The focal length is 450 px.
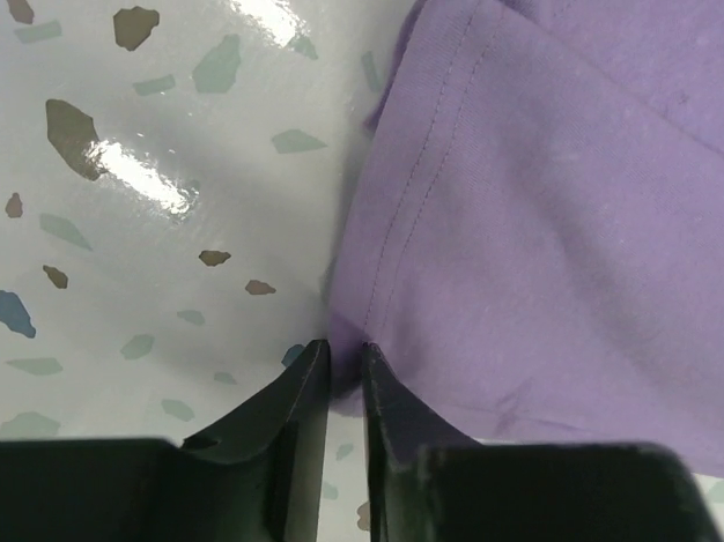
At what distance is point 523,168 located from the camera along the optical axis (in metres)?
0.14

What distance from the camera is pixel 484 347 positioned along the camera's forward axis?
0.16 m

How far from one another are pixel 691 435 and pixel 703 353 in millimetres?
43

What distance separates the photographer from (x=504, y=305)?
153mm

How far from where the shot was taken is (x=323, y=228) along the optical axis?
13.8cm

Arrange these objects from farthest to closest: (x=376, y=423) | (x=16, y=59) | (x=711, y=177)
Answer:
(x=711, y=177) > (x=16, y=59) > (x=376, y=423)

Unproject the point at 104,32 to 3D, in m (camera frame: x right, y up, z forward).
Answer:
(-0.064, 0.060, 0.114)

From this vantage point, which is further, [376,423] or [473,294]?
[473,294]

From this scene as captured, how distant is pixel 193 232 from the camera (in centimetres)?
13.3

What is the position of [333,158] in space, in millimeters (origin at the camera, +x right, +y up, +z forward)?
(-8, 33, 132)

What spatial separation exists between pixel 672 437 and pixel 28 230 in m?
0.25

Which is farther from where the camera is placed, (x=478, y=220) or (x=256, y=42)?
(x=478, y=220)

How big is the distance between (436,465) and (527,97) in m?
0.12

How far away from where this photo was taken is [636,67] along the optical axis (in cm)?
13.2

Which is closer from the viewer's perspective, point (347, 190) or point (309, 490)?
point (309, 490)

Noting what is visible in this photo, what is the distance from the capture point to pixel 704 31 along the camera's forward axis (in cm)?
13.2

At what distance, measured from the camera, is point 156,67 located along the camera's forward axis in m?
0.12

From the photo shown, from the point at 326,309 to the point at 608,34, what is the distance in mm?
117

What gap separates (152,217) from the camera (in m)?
0.13

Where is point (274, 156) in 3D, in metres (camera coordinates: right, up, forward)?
(-0.025, 0.033, 0.129)

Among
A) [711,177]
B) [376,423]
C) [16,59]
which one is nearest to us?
[376,423]

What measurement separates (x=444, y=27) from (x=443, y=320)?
8.8 cm

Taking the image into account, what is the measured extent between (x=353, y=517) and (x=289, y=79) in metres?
0.16
